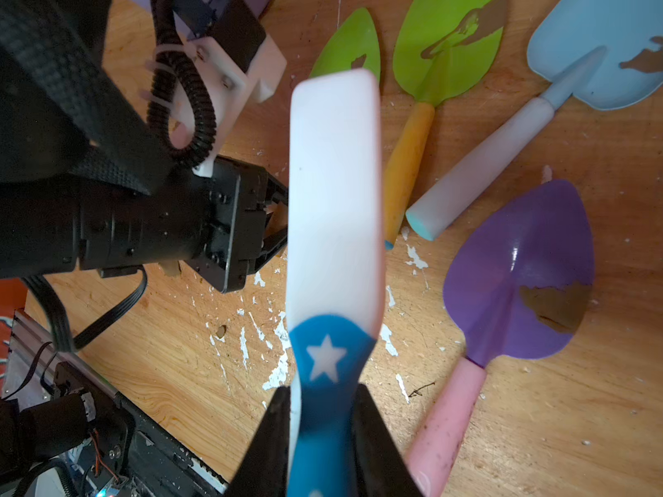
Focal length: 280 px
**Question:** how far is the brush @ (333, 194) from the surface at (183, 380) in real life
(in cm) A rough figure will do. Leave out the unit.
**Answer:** 33

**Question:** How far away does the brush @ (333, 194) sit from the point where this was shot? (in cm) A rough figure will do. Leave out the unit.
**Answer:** 8

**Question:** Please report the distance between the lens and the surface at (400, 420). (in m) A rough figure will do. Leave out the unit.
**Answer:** 0.21

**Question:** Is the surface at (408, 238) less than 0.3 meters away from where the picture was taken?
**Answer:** yes

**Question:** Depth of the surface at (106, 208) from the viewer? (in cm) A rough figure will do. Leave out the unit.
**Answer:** 13

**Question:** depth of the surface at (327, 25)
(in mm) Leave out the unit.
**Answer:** 256

